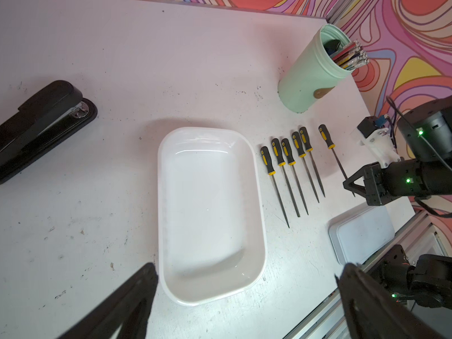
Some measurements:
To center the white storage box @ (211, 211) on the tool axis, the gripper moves 6.9 cm left and 14.3 cm down.
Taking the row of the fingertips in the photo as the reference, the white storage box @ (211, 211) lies above it.
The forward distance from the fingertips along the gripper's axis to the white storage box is 21.9 cm.
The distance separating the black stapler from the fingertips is 33.8 cm.
